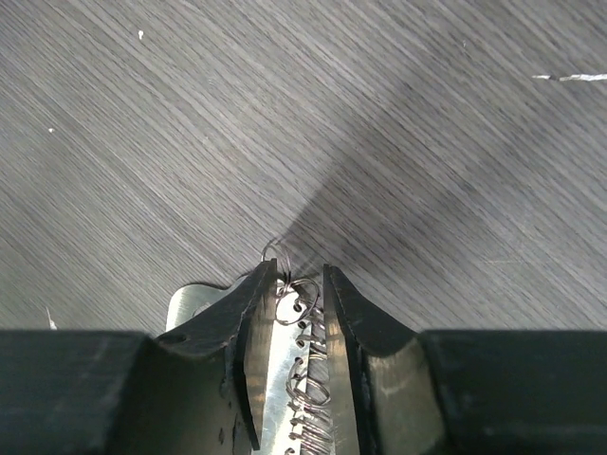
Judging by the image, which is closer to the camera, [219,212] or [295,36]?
[295,36]

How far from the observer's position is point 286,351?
0.178 m

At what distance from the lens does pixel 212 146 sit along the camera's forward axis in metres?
0.156

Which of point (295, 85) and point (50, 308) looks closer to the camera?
point (295, 85)

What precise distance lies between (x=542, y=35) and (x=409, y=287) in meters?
0.095

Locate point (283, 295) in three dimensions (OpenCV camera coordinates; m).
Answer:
(-0.010, 0.031, 0.167)

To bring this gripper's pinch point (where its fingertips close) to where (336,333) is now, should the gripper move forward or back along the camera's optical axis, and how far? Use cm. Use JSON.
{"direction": "back", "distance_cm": 5.4}

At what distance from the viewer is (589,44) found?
0.107m

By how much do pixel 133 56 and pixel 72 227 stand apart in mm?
99

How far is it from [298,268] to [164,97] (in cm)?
9.3

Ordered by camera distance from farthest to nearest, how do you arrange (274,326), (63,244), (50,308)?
1. (50,308)
2. (63,244)
3. (274,326)

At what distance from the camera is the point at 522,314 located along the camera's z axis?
0.138 m

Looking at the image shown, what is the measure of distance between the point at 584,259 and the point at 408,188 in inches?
2.52

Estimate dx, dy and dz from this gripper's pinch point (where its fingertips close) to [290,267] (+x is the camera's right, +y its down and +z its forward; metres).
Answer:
(-0.003, 0.000, 0.013)

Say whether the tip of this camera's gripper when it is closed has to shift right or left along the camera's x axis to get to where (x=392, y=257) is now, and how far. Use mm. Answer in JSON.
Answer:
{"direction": "right", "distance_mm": 37}

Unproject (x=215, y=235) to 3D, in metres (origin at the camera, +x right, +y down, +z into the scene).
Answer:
(-0.041, 0.004, 0.170)

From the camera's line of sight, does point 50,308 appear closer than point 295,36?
No

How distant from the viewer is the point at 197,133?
0.513ft

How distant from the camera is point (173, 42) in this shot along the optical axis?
147 millimetres

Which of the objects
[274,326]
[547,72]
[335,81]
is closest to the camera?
[547,72]

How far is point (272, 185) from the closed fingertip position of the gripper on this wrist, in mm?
37

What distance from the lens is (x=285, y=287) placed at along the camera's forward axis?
6.53 inches

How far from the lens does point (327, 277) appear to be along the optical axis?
0.422ft

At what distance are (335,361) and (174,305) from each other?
12.0 cm

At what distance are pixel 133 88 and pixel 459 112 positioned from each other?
13.3 cm

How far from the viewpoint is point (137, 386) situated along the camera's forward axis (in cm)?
3.6

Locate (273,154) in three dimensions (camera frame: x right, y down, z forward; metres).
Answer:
(-0.013, -0.029, 0.149)
